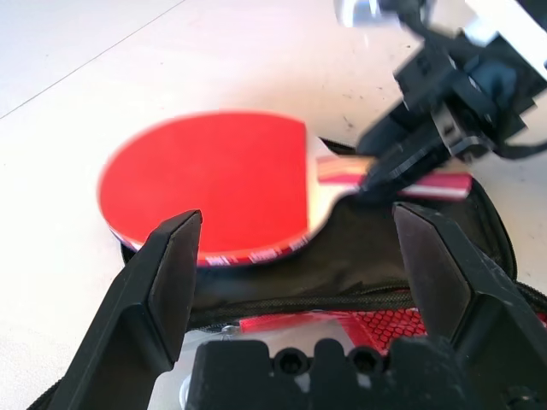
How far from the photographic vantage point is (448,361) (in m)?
0.062

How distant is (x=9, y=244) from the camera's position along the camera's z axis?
261 mm

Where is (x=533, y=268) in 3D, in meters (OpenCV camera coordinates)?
(0.184, 0.044, 0.237)

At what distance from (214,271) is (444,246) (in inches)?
6.91

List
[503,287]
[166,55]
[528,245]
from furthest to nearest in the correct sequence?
1. [166,55]
2. [528,245]
3. [503,287]

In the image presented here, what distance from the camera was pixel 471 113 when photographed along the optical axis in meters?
0.194

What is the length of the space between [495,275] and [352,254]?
0.537 feet

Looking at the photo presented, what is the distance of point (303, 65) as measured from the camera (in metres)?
0.433

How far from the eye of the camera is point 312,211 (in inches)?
9.28

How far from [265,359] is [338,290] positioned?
0.550 ft

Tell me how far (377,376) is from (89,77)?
48.4 cm

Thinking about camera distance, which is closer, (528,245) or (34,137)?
(528,245)

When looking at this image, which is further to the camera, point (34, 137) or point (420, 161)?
point (34, 137)

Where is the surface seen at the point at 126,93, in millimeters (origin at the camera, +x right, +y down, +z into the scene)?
(-175, -134, 399)

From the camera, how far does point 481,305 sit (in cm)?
7.5

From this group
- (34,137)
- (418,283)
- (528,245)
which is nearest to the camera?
(418,283)

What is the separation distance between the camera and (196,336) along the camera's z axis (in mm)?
217

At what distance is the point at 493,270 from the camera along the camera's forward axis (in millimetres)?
80

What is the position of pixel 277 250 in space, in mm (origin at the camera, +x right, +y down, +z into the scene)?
(2, 28, 217)

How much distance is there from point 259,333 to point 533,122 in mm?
344

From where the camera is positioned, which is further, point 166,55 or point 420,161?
point 166,55

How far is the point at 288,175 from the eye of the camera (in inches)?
10.08

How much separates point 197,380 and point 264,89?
0.378 meters
